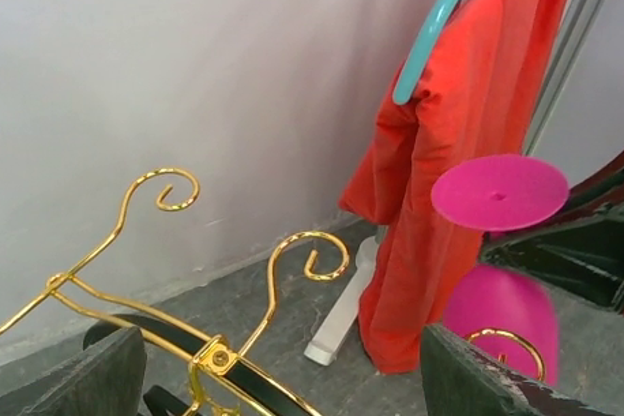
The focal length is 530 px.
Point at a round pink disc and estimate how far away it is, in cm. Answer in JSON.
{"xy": [499, 191], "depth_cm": 31.0}
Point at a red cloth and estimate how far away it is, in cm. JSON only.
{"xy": [468, 109], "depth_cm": 35.9}
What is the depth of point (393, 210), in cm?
49.3
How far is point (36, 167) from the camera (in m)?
0.452
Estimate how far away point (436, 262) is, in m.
0.455
